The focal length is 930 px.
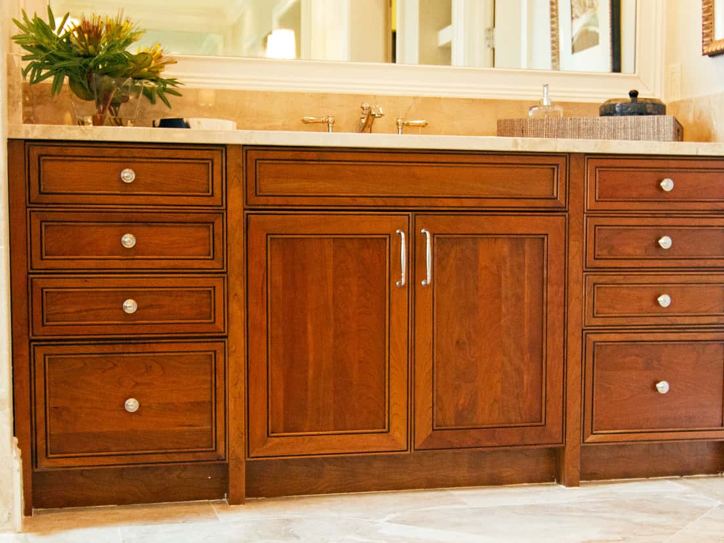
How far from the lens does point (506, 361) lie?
2358mm

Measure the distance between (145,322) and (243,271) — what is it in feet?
0.83

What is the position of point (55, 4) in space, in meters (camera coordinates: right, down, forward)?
(-0.83, -0.72, 2.48)

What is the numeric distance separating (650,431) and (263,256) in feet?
3.67

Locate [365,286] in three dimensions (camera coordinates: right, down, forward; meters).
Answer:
(0.01, 0.04, 2.26)

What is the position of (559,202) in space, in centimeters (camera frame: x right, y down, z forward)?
(50, -18, 236)

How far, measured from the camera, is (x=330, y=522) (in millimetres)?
2099

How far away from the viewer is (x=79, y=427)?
2.12 meters

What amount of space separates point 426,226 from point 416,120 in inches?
23.2

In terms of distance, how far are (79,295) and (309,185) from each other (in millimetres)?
588

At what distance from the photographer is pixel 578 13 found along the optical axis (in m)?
2.90

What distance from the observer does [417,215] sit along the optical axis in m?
2.27

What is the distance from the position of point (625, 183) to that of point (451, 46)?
721 millimetres

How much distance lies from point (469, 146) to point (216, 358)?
799 mm

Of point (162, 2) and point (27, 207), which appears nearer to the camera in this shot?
point (27, 207)

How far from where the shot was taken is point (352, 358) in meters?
2.26

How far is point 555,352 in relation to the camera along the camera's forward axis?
238cm

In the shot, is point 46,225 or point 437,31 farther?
point 437,31

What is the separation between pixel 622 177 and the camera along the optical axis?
2.39 meters

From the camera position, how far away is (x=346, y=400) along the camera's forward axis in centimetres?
226

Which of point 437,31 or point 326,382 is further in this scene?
point 437,31
